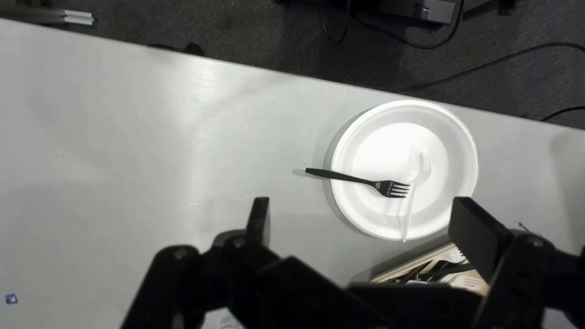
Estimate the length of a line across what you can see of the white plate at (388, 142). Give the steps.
True span: about 22.8 cm
Edge pixels: (350, 221), (456, 115)
Span in pixels = sqrt((456 - 350)^2 + (221 - 115)^2) = 150 px
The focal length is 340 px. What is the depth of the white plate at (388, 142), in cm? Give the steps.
Distance = focal length * true span / span in pixels = 340 * 22.8 / 150 = 51.7 cm
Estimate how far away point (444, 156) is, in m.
0.54
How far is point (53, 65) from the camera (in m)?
0.49
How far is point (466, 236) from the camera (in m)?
0.14
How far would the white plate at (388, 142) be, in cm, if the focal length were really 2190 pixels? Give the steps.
Distance = focal length * true span / span in pixels = 2190 * 22.8 / 150 = 332.9 cm
